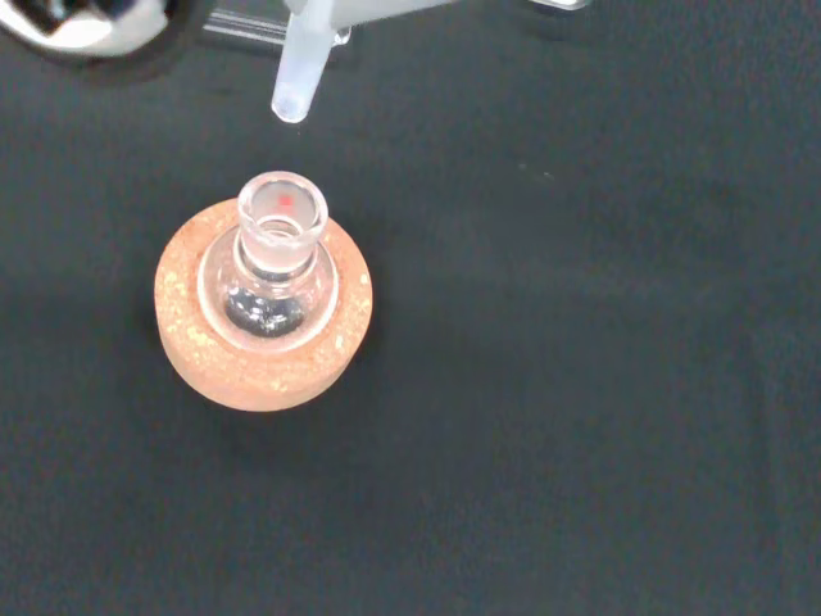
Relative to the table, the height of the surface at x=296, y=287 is 51 mm.
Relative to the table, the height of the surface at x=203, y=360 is 29 mm.
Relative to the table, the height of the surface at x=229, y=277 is 43 mm.
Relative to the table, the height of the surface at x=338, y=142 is 0 mm.
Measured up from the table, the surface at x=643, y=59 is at 0 mm.
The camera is 299 mm above the table.
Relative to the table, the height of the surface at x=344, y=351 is 28 mm.
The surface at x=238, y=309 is 36 mm above the table.
